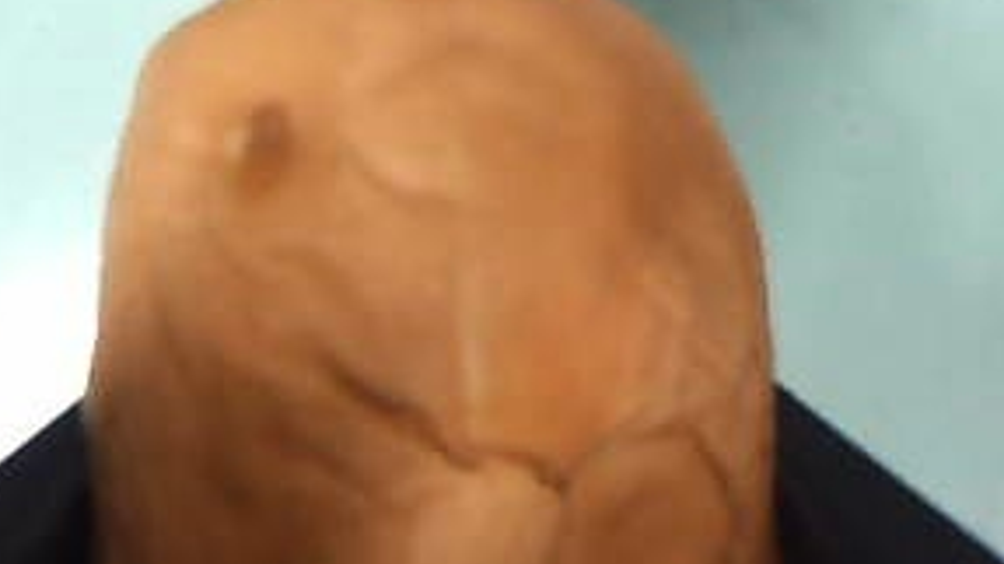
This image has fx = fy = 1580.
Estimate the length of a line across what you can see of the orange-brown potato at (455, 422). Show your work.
Actual size ≈ 4.5 cm
Edges: (89, 422), (771, 422)
Size in pixels = 771 - 89 = 682 px
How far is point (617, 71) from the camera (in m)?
0.109
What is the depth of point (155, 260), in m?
0.103
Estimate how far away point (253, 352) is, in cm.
9.7
